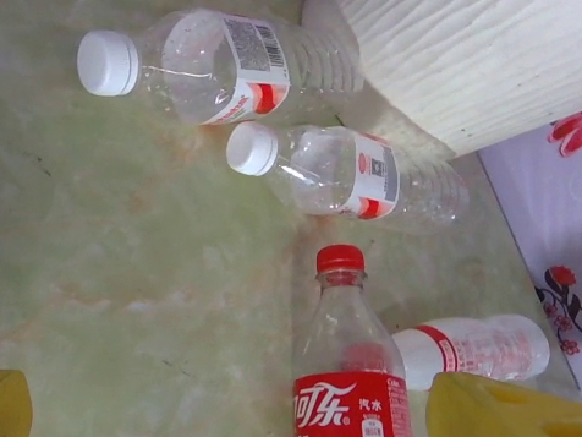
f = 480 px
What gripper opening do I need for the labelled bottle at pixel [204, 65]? 63 mm wide.
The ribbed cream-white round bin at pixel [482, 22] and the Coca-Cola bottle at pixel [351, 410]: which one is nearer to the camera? the Coca-Cola bottle
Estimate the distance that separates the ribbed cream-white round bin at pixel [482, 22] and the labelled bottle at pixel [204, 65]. About 212 mm.
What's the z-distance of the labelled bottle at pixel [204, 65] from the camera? The camera is 263 mm from the labelled bottle at pixel [204, 65].
